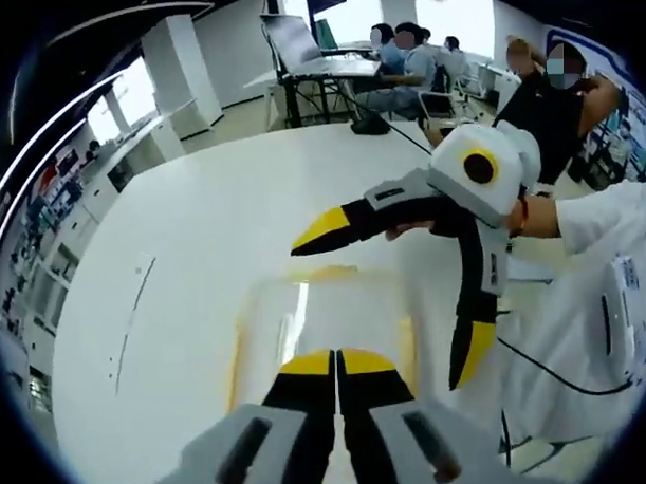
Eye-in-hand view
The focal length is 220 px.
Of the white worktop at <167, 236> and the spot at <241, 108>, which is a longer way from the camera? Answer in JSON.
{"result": "spot at <241, 108>"}

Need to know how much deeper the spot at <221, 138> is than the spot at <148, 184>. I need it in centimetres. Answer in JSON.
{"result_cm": 204}

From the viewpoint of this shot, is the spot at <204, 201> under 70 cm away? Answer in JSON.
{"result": true}

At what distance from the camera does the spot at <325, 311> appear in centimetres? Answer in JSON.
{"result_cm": 25}

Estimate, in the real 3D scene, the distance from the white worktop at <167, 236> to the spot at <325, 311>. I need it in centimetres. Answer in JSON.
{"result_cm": 38}

